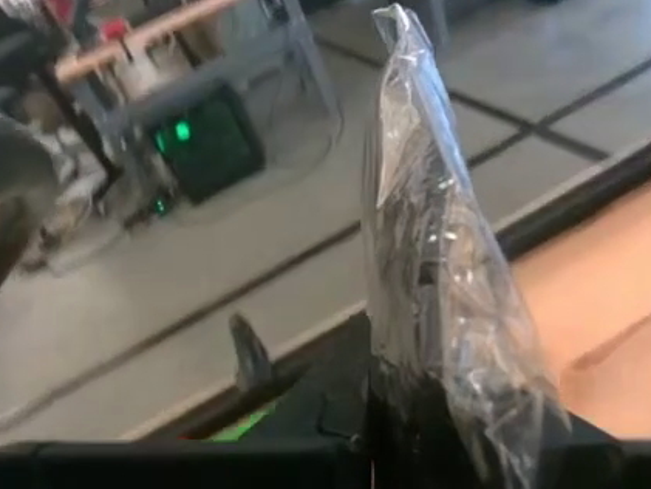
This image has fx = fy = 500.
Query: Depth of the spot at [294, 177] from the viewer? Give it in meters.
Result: Approx. 2.687 meters
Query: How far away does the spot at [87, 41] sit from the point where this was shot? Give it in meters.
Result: Approx. 2.836 meters
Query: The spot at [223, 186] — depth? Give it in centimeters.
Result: Approx. 293.0 centimeters
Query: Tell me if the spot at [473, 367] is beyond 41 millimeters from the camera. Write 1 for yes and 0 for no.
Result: 1
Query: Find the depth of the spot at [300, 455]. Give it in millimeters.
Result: Approx. 34 millimeters
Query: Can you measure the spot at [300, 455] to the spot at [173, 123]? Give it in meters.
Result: Approx. 2.855 meters
